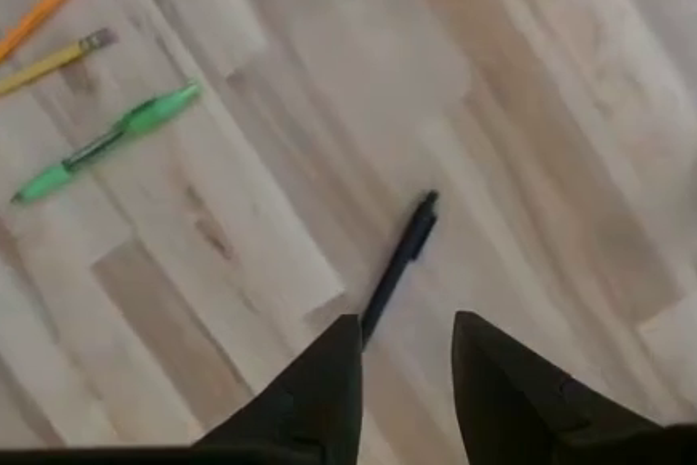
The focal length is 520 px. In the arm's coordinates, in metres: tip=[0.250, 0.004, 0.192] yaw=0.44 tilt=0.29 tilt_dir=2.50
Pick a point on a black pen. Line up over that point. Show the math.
Black pen: at (425, 218)
Spot straight below the gripper: (421, 241)
Error right in the picture ≈ 0.003 m
Error up in the picture ≈ 0.013 m
Picture right, in the arm's axes = (cos(yaw), sin(yaw)) = (cos(0.44), sin(0.44)) = (0.905, 0.426)
Picture up, in the arm's axes = (-sin(yaw), cos(yaw)) = (-0.426, 0.905)
Move = error right × picture right + error up × picture up = 0.003 × (0.905, 0.426) + 0.013 × (-0.426, 0.905) = (-0.003, 0.013) m
Goal = tip + move = (0.250, 0.004) + (-0.003, 0.013) = (0.247, 0.017) m
Distance to move = √((-0.003)² + 0.013²) = 0.013 m
Lined up before moving (within 0.02 m)? 0.013 < 0.02, so yes
